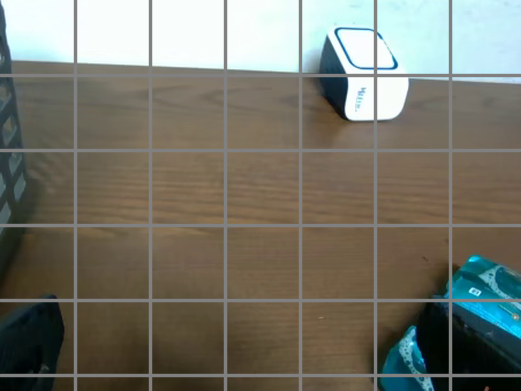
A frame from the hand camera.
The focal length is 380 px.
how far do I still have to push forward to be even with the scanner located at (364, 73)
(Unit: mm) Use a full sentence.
To be level with the scanner located at (364, 73), the gripper must still advance 397 millimeters.
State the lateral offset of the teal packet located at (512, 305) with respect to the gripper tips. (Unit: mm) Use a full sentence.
The off-center distance of the teal packet located at (512, 305) from the gripper centerline is 148 millimeters to the right.
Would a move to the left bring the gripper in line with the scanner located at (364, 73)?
No.
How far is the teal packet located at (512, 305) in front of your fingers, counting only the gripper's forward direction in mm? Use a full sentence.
The forward distance from the fingertips along the gripper's pointing direction to the teal packet located at (512, 305) is 80 millimeters.
